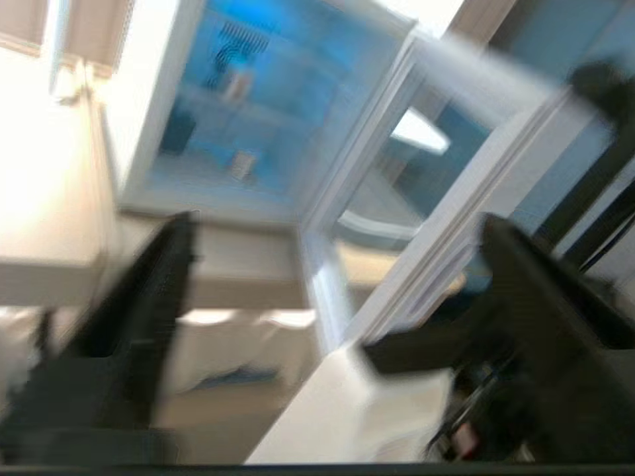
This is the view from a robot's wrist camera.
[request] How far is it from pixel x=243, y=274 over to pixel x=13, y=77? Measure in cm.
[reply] About 68.3 centimetres apart.
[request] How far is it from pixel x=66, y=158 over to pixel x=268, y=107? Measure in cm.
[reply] About 40.6 centimetres apart.
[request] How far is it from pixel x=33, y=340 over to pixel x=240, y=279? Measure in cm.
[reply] About 45.1 centimetres apart.
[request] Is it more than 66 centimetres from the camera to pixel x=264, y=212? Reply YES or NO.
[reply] YES.
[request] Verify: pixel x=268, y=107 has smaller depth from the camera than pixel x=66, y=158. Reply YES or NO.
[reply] NO.
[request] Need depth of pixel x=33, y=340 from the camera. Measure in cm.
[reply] Pixel x=33, y=340 sits about 82.0 centimetres away.
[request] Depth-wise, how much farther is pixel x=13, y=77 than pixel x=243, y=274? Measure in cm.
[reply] Pixel x=13, y=77 sits 15.5 centimetres further back.
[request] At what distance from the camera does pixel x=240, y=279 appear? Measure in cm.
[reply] It's roughly 73.6 centimetres from the lens.
